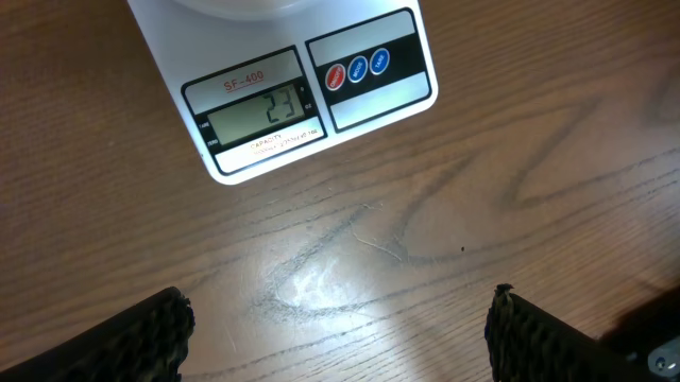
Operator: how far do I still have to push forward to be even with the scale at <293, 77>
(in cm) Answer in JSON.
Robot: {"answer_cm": 13.5}
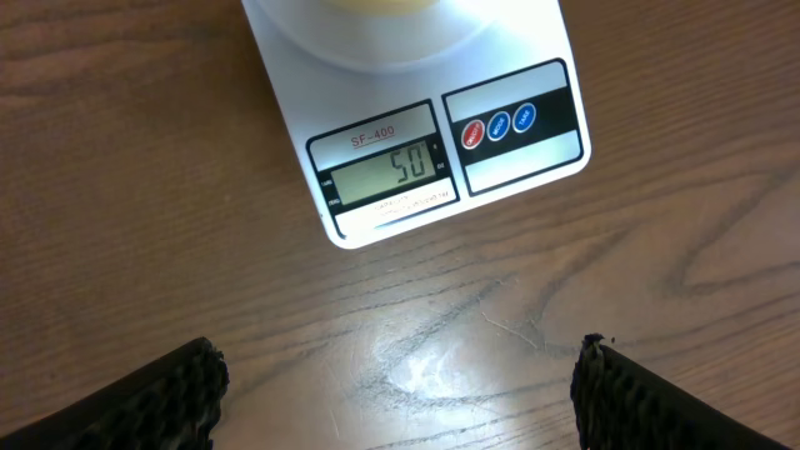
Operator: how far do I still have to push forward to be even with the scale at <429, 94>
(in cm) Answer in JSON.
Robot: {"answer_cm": 14.2}
